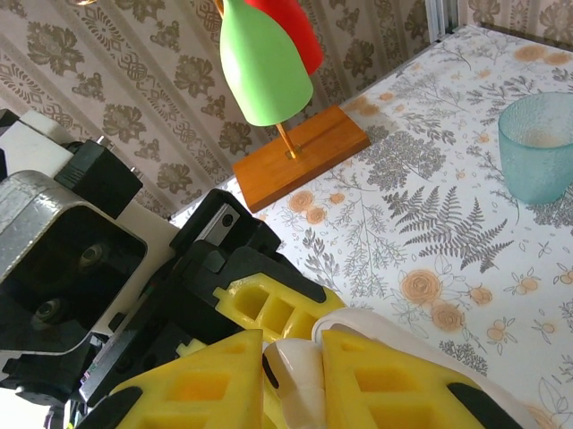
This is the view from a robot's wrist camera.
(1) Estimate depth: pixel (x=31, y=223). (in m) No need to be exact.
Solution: 0.08
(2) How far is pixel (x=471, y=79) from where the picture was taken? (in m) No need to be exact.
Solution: 0.53
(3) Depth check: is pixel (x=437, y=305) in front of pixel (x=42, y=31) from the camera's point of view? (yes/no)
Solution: Yes.
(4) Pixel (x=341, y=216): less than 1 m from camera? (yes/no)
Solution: Yes.
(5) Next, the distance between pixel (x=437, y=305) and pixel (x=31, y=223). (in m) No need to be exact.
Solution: 0.36
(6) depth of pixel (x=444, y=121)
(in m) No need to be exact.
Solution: 0.50
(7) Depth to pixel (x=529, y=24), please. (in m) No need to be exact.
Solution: 0.55
